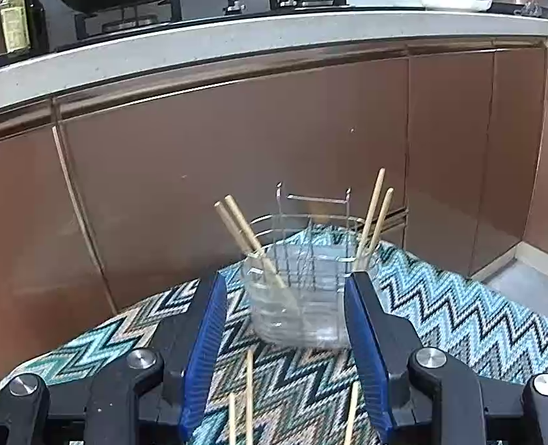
the point at [287, 389] vs the point at [93, 321], which is further away
The point at [93, 321] is farther.
What's the camera's distance to the point at [420, 270]? No need to be exact.
It's 53 cm away.
Distance of the point at [513, 112] relative to the point at [93, 321]? No need to be exact.
Close to 102 cm.
At what distance from the camera does the point at [513, 112] appear? No need to be exact.
Approximately 85 cm.
What depth does the camera see the point at [73, 412] at? No need to be exact.
Roughly 7 cm.
Which is further off, the point at [77, 316] or the point at [36, 34]?
The point at [36, 34] is further away.
